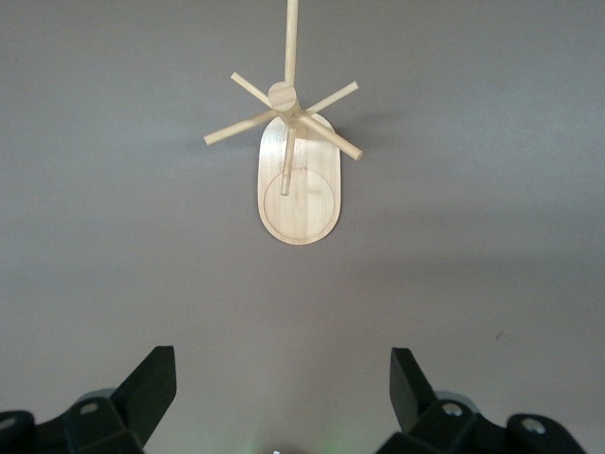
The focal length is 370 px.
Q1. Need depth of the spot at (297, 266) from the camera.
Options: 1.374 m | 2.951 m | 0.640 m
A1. 0.640 m

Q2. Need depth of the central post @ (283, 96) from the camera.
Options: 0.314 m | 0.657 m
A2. 0.314 m

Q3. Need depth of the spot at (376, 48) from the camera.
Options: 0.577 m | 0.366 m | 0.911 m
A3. 0.577 m

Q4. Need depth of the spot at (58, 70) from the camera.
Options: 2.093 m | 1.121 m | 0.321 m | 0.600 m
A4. 0.600 m

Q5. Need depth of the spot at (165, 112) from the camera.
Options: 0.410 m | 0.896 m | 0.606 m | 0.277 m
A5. 0.606 m

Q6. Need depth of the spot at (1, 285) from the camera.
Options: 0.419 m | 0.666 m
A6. 0.666 m

